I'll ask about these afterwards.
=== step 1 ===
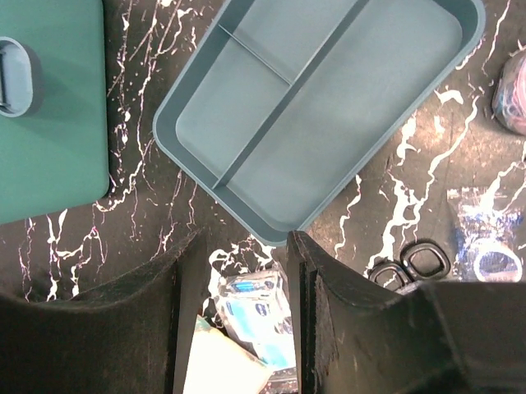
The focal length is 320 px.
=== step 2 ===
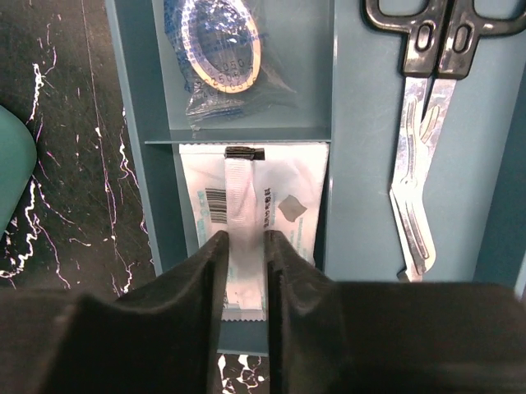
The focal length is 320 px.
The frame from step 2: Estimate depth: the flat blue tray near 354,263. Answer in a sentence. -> The z-distance from the camera to the flat blue tray near 354,263 is 16.5 cm.
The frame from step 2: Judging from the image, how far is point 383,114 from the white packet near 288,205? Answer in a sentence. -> From point 383,114 to the white packet near 288,205 it is 5.6 cm.
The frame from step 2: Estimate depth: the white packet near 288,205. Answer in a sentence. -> The z-distance from the camera to the white packet near 288,205 is 14.6 cm.
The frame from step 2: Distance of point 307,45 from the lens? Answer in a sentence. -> From the lens, point 307,45 is about 13.0 cm away.
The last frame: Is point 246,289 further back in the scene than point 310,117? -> Yep
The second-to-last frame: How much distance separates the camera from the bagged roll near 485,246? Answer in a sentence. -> The bagged roll near 485,246 has a depth from the camera of 22.0 cm.
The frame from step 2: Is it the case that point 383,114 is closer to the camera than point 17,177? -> Yep
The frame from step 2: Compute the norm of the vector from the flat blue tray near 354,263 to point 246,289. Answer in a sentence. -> From the flat blue tray near 354,263 to point 246,289 it is 5.7 cm.
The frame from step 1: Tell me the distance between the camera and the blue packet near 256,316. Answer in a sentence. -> The range from the camera to the blue packet near 256,316 is 28.2 cm.
